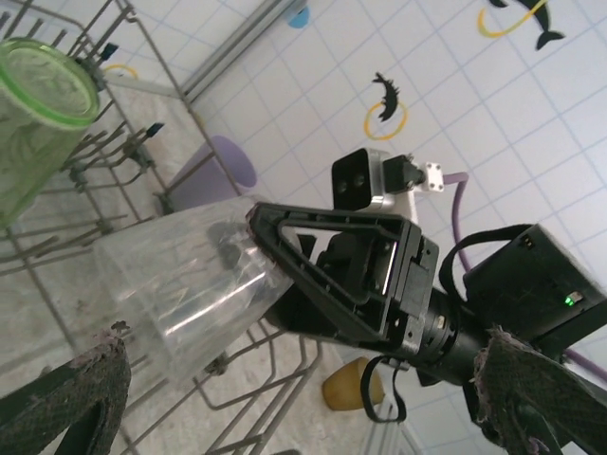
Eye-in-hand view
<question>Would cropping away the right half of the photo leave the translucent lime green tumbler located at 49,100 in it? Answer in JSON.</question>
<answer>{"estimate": "yes"}</answer>
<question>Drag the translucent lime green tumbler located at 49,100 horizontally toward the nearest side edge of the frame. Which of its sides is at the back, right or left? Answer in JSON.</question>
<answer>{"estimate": "right"}</answer>
